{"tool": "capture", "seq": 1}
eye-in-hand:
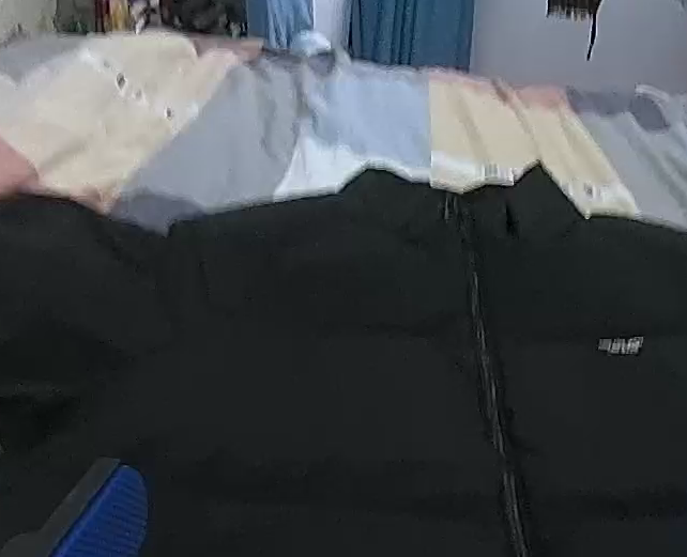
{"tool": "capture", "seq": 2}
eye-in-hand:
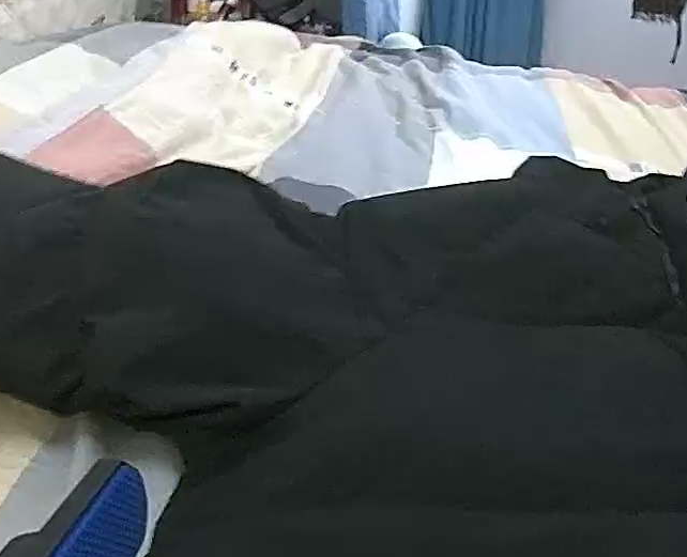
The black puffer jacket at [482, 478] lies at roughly 262 millimetres from the camera.
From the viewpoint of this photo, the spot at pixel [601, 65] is 2136 millimetres away.
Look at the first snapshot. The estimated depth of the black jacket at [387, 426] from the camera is 356 millimetres.
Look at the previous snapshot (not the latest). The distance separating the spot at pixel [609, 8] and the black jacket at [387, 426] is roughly 2208 millimetres.
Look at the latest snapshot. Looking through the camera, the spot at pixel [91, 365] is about 290 millimetres away.
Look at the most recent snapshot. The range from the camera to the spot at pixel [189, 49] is 715 millimetres.
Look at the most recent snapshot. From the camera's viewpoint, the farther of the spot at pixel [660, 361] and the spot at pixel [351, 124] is the spot at pixel [351, 124].
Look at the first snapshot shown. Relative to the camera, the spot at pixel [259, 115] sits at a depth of 780 millimetres.
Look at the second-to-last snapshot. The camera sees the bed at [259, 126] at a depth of 756 millimetres.
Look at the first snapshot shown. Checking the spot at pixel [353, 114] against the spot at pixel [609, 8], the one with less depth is the spot at pixel [353, 114].
